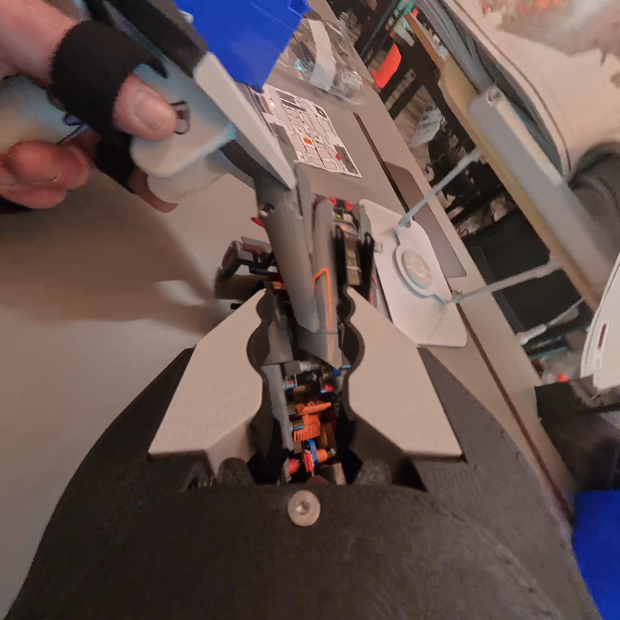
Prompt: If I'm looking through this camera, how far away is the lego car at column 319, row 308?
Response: approximately 172 millimeters

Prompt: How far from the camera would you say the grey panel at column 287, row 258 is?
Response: approximately 162 millimeters

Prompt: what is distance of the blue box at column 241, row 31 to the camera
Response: approximately 310 millimeters

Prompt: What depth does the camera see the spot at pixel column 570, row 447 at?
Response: approximately 418 millimeters

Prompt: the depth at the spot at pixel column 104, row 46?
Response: approximately 105 millimeters

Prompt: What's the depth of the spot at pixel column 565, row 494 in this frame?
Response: approximately 391 millimeters

